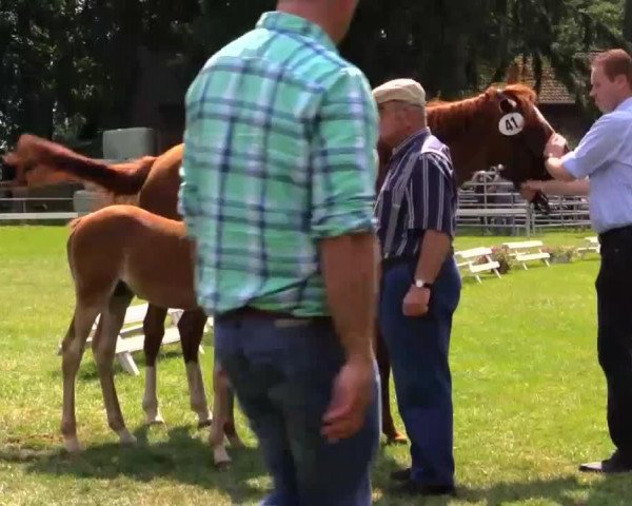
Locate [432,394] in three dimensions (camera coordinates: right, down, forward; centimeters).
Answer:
(58, 70, 896)

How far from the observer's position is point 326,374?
4.12 m

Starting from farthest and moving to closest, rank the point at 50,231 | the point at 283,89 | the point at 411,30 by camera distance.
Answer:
the point at 411,30, the point at 50,231, the point at 283,89

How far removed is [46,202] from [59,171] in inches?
1737

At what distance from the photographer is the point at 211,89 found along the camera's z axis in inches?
165

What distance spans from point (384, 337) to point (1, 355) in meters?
7.51

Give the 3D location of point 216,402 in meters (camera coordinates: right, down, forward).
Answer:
(-0.56, 0.84, 10.20)

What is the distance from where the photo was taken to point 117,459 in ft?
34.5

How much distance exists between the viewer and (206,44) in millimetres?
50880

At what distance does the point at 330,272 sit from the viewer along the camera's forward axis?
397cm

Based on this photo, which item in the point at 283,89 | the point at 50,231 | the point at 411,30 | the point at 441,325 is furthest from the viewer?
the point at 411,30

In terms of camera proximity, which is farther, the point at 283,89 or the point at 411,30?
the point at 411,30

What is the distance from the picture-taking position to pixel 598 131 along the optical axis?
9.38 m

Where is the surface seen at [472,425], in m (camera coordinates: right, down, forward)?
(1.01, 1.12, 11.74)

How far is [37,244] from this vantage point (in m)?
38.2

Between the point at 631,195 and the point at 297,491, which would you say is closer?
the point at 297,491

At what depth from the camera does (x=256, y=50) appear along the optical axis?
4134 millimetres

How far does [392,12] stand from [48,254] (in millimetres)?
19475

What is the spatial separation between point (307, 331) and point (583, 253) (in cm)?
3188

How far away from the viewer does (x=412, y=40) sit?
52.1 metres

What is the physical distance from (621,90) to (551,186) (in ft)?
2.46

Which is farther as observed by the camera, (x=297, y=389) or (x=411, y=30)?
(x=411, y=30)

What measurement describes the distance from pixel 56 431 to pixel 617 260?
4064mm
